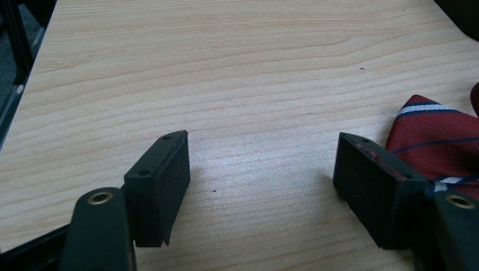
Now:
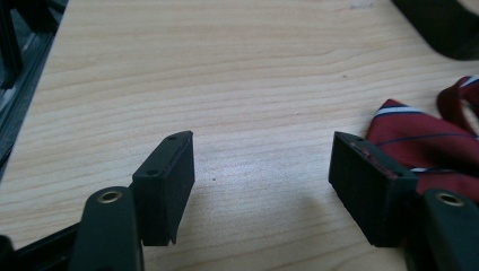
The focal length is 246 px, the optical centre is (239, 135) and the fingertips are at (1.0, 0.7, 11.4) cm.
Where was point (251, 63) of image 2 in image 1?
[256, 56]
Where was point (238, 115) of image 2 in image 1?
[242, 116]
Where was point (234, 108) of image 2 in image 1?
[237, 108]
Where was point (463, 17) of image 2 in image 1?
out of view
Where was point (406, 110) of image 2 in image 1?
[435, 107]
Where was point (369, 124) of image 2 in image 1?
[392, 125]
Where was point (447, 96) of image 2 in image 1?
out of view
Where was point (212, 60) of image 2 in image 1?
[214, 54]
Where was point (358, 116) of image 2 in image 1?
[378, 115]
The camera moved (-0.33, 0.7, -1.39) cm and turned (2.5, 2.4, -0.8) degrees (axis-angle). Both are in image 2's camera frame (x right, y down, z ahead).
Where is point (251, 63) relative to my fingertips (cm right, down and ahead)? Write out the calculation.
Match in image 1: (256, 56)
Lens distortion: small
Corrected for the turn = (256, 56) rotated by (-2.5, -2.4, 0.8) degrees = (247, 68)
Disparity in y = 68 - 63 = 5 px, too small to triangulate
Estimated depth: about 16.1 cm
Right of the camera = (x - centre x) * depth / focal length = (251 - 239) * 16.1 / 246 = 0.8 cm
Down from the camera = (y - centre y) * depth / focal length = (63 - 135) * 16.1 / 246 = -4.7 cm
From the fingertips = (right, down, depth) - fingertips = (0.8, -4.7, 16.1) - (1.0, 0.7, 11.4) = (-0.2, -5.4, 4.7) cm
Between the fingers? no
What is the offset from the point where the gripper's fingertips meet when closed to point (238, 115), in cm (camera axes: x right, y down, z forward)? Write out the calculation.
Match in image 1: (242, 116)
Lens distortion: small
Corrected for the turn = (242, 116) rotated by (-2.5, -2.4, 0.8) degrees = (232, 127)
Disparity in y = 127 - 115 = 12 px
Pixels from centre = 127 - 135 = -8 px
Depth = (focal length * move down - pixels from centre * move ahead) / disparity = (246 * 0.7 - (-8) * (-1.39)) / 12 = (172.2 - 11.12) / 12 = 161.08 / 12 = 13.4 cm
Right of the camera = (x - centre x) * depth / focal length = (238 - 239) * 13.4 / 246 = -0.1 cm
Down from the camera = (y - centre y) * depth / focal length = (115 - 135) * 13.4 / 246 = -1.1 cm
From the fingertips = (right, down, depth) - fingertips = (-0.1, -1.1, 13.4) - (1.0, 0.7, 11.4) = (-1.1, -1.8, 2.0) cm
Between the fingers? no
